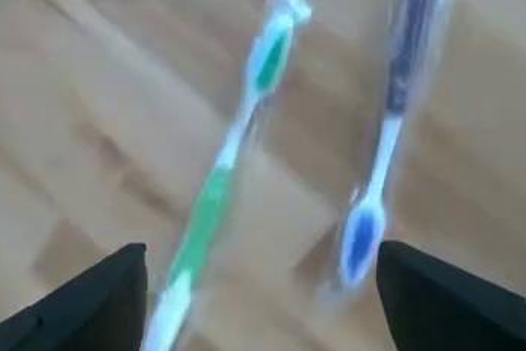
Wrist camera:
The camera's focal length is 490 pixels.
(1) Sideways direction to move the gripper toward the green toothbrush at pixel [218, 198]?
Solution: Left
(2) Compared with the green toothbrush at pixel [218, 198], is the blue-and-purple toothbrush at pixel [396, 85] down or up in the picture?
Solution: Up
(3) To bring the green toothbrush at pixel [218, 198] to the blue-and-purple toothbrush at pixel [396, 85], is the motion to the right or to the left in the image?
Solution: Right
